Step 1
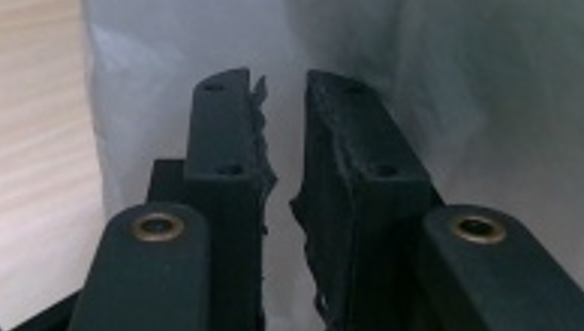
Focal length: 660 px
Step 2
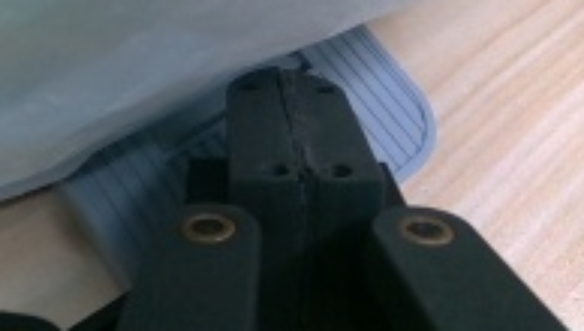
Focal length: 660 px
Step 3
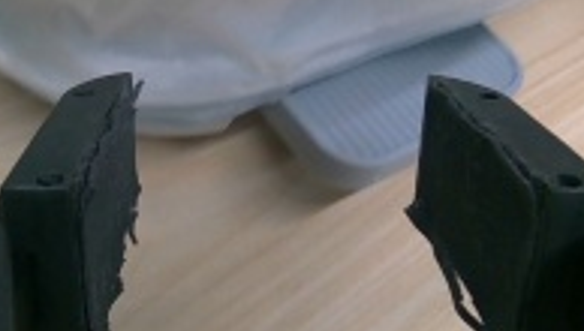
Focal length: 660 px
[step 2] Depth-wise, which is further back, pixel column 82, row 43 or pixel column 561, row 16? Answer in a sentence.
For pixel column 82, row 43 versus pixel column 561, row 16, the deeper object is pixel column 561, row 16.
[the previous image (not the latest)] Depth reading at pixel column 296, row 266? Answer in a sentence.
The camera sees pixel column 296, row 266 at a depth of 8.1 centimeters.
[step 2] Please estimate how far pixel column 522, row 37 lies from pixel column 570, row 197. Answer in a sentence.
The 3D distance between pixel column 522, row 37 and pixel column 570, row 197 comes to 4.2 centimeters.
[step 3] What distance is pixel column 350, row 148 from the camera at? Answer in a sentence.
Along the camera's viewing axis, pixel column 350, row 148 is 15.1 centimeters out.
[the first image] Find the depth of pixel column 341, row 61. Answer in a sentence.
The camera's distance to pixel column 341, row 61 comes out to 12.5 centimeters.
